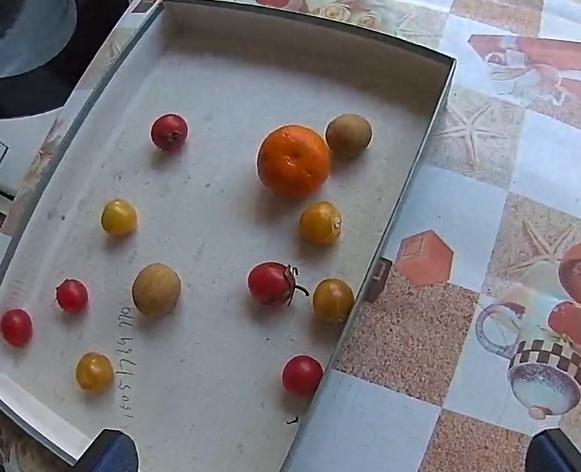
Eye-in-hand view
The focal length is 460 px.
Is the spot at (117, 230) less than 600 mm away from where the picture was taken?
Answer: Yep.
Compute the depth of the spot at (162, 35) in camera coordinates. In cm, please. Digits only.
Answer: 31.5
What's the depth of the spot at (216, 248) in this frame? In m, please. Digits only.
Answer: 0.261
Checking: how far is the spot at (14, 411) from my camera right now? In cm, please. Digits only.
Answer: 22.8
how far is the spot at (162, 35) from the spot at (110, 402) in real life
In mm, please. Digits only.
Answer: 255
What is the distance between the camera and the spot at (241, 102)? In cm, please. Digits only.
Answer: 29.2
